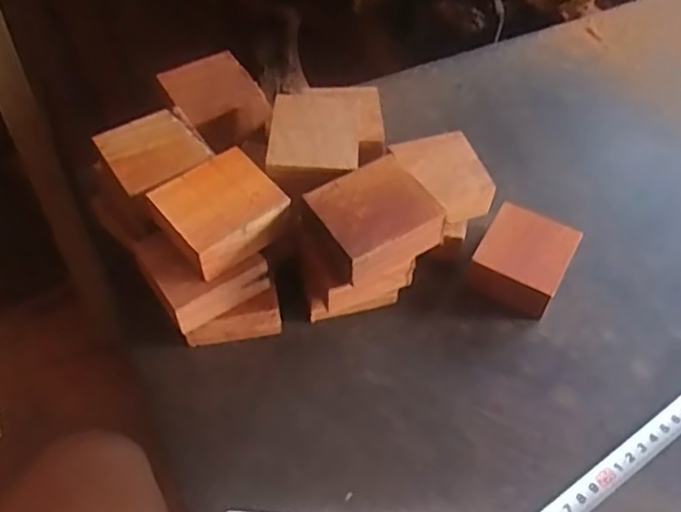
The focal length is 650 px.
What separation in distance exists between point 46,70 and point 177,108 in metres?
1.068

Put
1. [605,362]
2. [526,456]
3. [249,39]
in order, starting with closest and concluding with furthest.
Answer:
[526,456] → [605,362] → [249,39]

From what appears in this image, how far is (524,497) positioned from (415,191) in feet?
0.581

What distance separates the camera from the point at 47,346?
1.271 meters

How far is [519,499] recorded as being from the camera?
35.0 centimetres

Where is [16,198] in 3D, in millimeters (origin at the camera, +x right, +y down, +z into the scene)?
(-656, -116, 1320)

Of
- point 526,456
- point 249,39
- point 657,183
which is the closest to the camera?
point 526,456

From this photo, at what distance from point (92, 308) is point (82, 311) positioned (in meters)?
0.019

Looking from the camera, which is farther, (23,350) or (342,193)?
(23,350)

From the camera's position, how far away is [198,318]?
373mm

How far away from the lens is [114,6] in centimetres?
132.4

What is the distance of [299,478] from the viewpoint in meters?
0.359

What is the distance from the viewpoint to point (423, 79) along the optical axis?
1.834ft

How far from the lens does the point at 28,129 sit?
1.073 metres

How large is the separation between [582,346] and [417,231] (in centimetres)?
13.9

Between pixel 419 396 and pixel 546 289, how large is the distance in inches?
4.01

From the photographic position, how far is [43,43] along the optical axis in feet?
4.179

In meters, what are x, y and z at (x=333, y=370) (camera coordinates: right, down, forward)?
(-0.004, 0.069, 0.396)

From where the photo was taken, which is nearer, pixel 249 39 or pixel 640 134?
pixel 640 134

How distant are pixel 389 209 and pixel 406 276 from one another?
49mm

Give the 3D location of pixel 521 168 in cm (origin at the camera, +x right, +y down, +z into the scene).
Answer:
(14.0, -6.7, 50.2)

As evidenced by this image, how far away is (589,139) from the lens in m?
0.519
